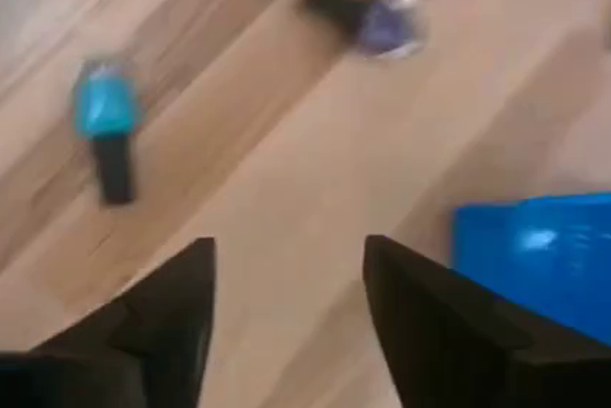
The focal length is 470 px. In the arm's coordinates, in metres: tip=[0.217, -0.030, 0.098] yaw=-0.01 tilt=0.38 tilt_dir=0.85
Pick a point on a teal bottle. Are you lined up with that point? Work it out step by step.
Teal bottle: pixel (102, 115)
Spot straight below the gripper: (211, 197)
Gap right in the picture ≈ -0.048 m
Gap up in the picture ≈ 0.039 m
Picture right, in the arm's axes = (cos(yaw), sin(yaw)) = (cos(-0.01), sin(-0.01)) = (1.000, -0.010)
Picture up, in the arm's axes = (-sin(yaw), cos(yaw)) = (0.010, 1.000)
Move = gap right × picture right + gap up × picture up = -0.048 × (1.000, -0.010) + 0.039 × (0.010, 1.000) = (-0.048, 0.039) m
Goal = tip + move = (0.217, -0.030) + (-0.048, 0.039) = (0.169, 0.009) m
Length of the move = √((-0.048)² + 0.039²) = 0.062 m
Lined up (within 0.02 m)? 0.062 ≥ 0.02, so no
